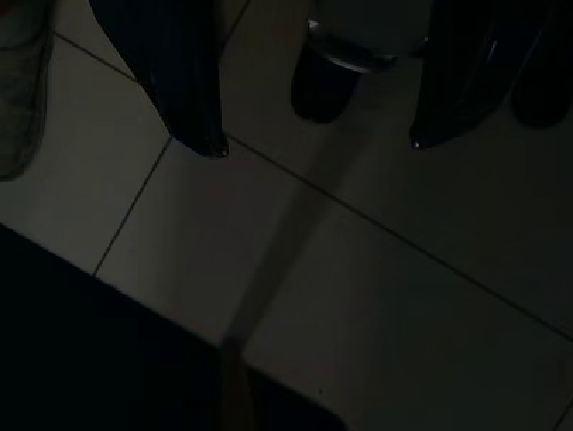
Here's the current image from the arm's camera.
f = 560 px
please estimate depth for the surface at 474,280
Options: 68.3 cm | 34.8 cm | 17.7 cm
68.3 cm

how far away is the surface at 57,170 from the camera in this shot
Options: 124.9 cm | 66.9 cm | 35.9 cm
66.9 cm

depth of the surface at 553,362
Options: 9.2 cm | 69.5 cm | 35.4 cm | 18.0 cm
69.5 cm

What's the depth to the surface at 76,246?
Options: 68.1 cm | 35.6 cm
68.1 cm

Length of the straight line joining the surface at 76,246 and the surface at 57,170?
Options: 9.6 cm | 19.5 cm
9.6 cm

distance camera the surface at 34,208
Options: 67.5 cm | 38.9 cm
67.5 cm

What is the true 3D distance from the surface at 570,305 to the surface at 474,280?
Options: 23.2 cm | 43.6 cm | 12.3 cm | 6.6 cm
12.3 cm

